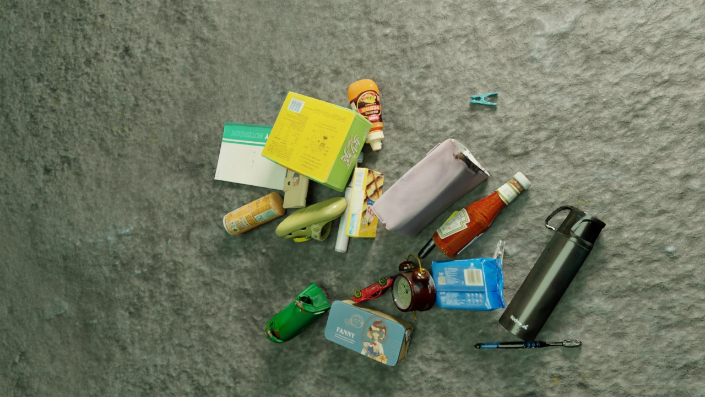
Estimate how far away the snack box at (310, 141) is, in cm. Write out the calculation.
Edges: (275, 120), (358, 156)
Real span ≈ 19.0 cm
Apparent span = √((358 − 275)² + (156 − 120)²) = 90 px
Focal length ≈ 510 px
Depth = focal length × real span ÷ apparent span = 510 × 19.0 ÷ 90 = 107.7 cm
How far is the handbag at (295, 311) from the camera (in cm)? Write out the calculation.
Edges: (269, 340), (324, 293)
Real span ≈ 15.3 cm
Apparent span = √((324 − 269)² + (340 − 293)²) = 72 px
Depth = focal length × real span ÷ apparent span = 510 × 15.3 ÷ 72 = 108.4 cm
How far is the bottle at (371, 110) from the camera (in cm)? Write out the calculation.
Edges: (358, 80), (381, 149)
Real span ≈ 15.3 cm
Apparent span = √((381 − 358)² + (149 − 80)²) = 73 px
Depth = focal length × real span ÷ apparent span = 510 × 15.3 ÷ 73 = 106.9 cm
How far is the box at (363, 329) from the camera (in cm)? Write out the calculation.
Edges: (328, 316), (409, 347)
Real span ≈ 17.7 cm
Apparent span = √((409 − 328)² + (347 − 316)²) = 87 px
Depth = focal length × real span ÷ apparent span = 510 × 17.7 ÷ 87 = 103.8 cm
